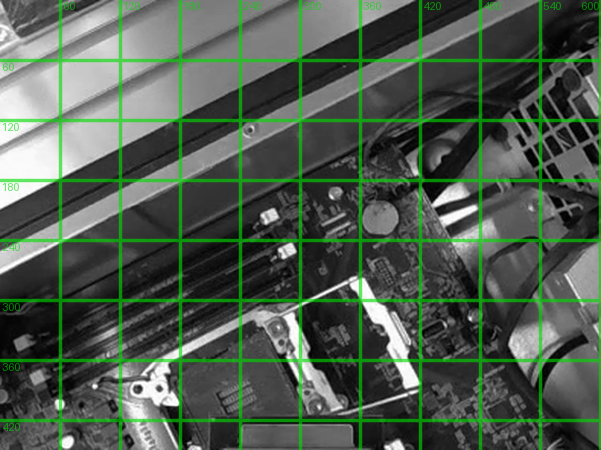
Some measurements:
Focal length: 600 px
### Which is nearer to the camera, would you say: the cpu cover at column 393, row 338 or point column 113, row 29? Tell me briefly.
It looks like the cpu cover at column 393, row 338 is nearer.

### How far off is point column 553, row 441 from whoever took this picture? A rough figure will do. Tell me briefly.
Looks like 32 cm.

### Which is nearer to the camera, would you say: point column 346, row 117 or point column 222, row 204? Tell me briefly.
It looks like point column 346, row 117 is nearer.

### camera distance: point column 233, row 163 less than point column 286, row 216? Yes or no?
yes

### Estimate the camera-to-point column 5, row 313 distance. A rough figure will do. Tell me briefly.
30 cm, roughly.

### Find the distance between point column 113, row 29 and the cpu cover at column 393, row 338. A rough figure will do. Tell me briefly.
It comes to 26 cm.

